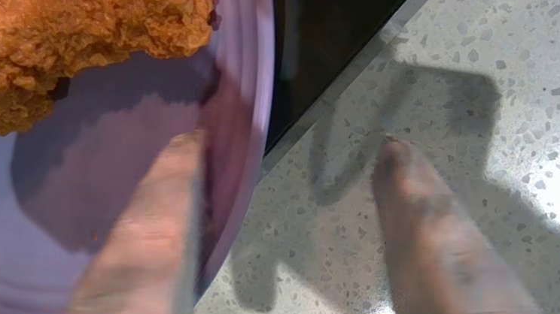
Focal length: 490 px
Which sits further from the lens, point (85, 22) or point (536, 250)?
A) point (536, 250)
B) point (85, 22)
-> A
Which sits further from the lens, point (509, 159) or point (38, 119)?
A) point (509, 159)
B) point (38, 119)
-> A
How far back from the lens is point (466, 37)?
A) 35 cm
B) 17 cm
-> B
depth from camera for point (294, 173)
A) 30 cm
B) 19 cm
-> B
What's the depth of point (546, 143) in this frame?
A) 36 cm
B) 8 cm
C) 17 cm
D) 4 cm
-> C
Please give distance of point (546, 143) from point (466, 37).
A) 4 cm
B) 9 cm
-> A
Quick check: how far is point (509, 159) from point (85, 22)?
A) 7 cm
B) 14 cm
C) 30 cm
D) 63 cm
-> B
